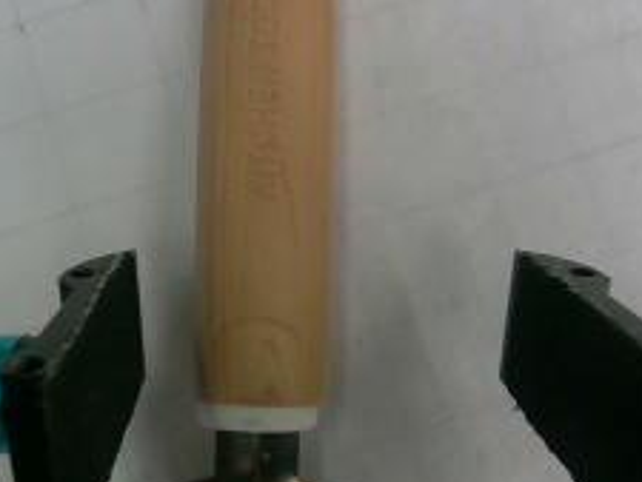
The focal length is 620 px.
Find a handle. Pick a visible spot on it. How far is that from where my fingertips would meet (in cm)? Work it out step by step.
Where the fingertips would meet: at (308, 306), depth ≈ 11.2 cm
Handle: at (266, 52), depth ≈ 10.1 cm
Ahead = object depth − fingertip depth = 10.1 − 11.2 = -1.1 cm
Right of the fingertips ≈ -0.8 cm
Down from the fingertips ≈ -4.2 cm
Total distance = √(ahead² + right² + down²) = √((-1.1)² + (-0.8)² + (-4.2)²) = 4.4 cm
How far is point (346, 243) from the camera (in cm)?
11.6
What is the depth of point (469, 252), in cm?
11.5
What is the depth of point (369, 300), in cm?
11.5
